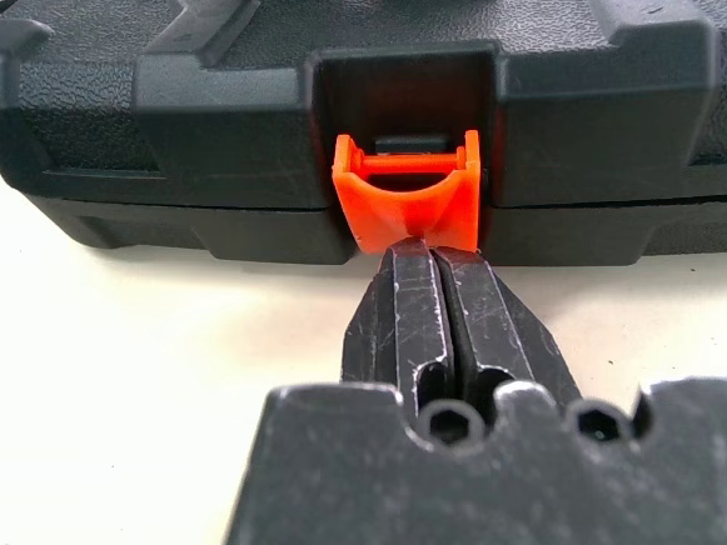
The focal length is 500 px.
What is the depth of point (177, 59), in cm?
9.7
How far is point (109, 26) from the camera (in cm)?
11.4
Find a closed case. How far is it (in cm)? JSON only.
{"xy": [149, 84], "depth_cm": 9.6}
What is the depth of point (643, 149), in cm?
9.1
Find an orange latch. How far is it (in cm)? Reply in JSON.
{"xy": [408, 196], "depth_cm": 8.7}
